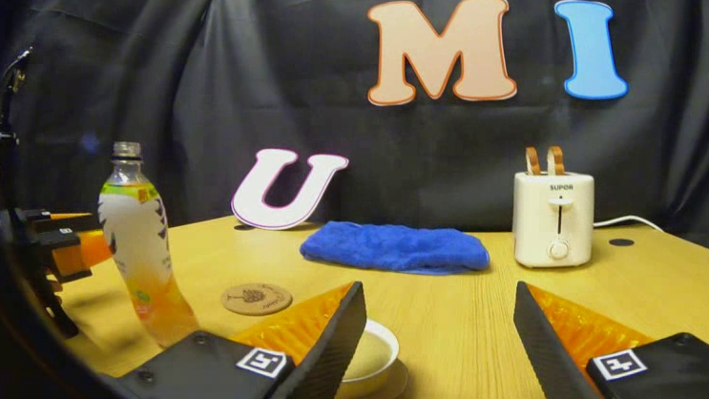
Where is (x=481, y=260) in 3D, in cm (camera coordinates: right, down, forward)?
(19.3, 11.5, 44.6)

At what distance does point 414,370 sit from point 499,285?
0.226 metres

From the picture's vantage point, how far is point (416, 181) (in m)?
0.790

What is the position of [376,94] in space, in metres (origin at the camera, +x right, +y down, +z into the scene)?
(0.049, -0.317, 0.772)

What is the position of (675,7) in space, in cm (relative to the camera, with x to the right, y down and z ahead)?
(79.5, -56.3, 28.8)

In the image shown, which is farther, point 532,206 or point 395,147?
point 395,147

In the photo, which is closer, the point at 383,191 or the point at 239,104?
the point at 383,191

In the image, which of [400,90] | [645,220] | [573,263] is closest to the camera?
[573,263]

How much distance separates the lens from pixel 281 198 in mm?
954

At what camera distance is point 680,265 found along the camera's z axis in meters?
0.259

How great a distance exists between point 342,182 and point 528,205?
56.2 centimetres

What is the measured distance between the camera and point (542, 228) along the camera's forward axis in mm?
399

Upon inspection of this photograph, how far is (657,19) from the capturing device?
0.346 meters

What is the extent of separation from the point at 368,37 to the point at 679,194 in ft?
3.188

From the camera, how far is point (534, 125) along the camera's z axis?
2.004 ft

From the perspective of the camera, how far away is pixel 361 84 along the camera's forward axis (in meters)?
0.794

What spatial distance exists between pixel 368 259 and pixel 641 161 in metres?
0.667

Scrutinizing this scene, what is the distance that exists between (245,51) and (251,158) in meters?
0.433

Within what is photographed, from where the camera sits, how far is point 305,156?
0.909 m

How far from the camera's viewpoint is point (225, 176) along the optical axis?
1.022 m

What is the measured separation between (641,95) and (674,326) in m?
0.640

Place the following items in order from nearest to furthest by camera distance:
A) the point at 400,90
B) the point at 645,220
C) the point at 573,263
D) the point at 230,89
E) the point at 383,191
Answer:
the point at 573,263 < the point at 645,220 < the point at 400,90 < the point at 383,191 < the point at 230,89
